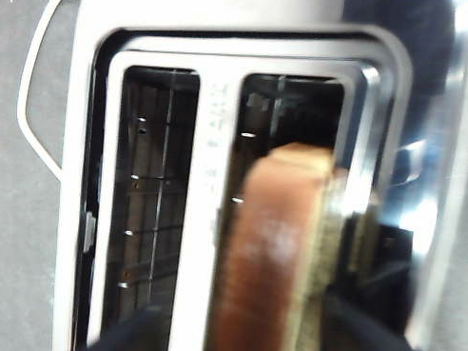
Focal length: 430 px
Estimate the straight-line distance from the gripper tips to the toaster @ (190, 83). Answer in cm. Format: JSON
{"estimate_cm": 9.3}

